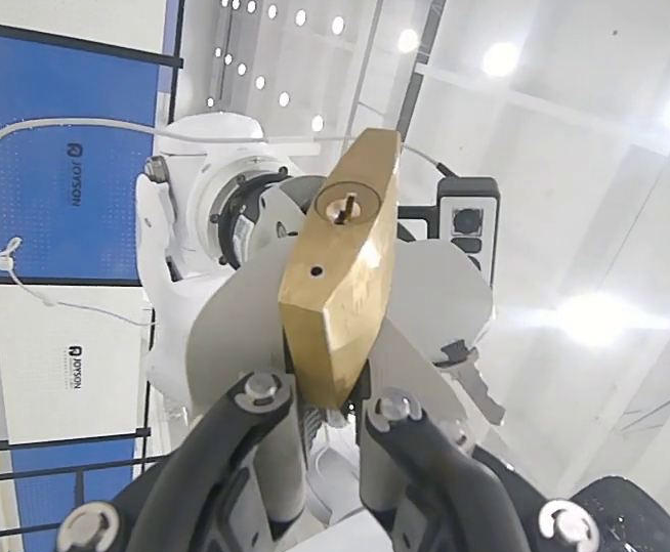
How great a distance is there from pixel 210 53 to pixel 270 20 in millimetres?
1680

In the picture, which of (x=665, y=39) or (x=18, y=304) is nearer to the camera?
(x=18, y=304)

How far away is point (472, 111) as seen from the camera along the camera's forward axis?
9.077 meters

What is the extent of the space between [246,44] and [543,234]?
8.433 metres

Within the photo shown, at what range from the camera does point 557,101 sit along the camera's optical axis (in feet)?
25.077

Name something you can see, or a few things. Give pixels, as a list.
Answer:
- key [476,384]
- padlock [340,269]

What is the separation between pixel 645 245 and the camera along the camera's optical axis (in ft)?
21.874

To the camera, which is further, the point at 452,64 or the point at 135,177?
the point at 452,64

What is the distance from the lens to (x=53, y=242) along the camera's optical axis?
3.206 metres

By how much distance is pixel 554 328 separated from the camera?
8014 millimetres

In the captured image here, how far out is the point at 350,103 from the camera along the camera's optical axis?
10855mm

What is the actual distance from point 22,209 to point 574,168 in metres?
7.291

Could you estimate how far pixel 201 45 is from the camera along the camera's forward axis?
1155.5 cm

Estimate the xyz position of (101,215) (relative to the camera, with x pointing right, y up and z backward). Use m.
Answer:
(-1.538, 0.399, -3.229)

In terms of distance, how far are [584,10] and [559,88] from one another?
43.90 inches

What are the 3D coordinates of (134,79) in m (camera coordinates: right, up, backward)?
(-1.168, 1.146, -2.855)

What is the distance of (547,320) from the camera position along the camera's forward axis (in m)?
8.096

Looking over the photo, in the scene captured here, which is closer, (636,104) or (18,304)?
(18,304)
